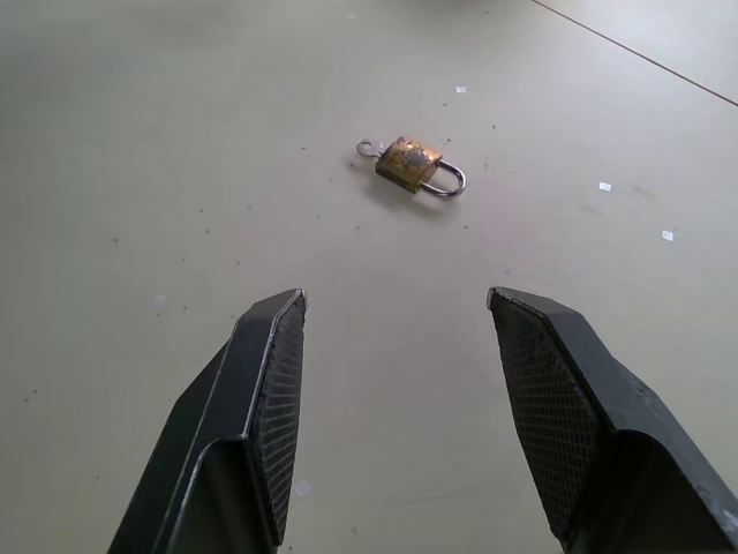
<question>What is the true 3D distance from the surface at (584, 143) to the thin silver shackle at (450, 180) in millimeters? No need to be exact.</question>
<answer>Around 80mm.</answer>
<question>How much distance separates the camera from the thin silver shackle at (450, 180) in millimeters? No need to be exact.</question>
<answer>Depth: 230mm.</answer>
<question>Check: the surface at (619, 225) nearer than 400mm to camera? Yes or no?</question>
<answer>yes</answer>
